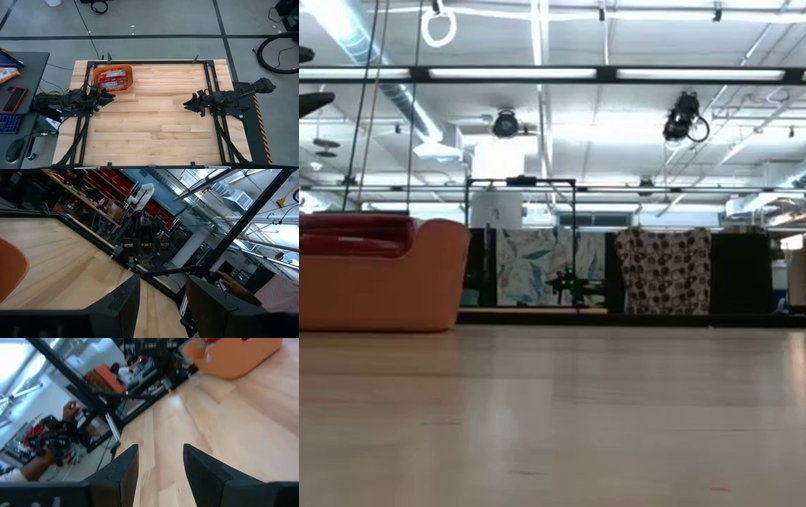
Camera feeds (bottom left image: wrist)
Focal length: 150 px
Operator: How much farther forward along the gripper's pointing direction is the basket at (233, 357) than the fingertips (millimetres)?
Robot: About 309mm.
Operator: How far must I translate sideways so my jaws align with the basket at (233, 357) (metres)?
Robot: Roughly 0.201m to the right for the basket at (233, 357).
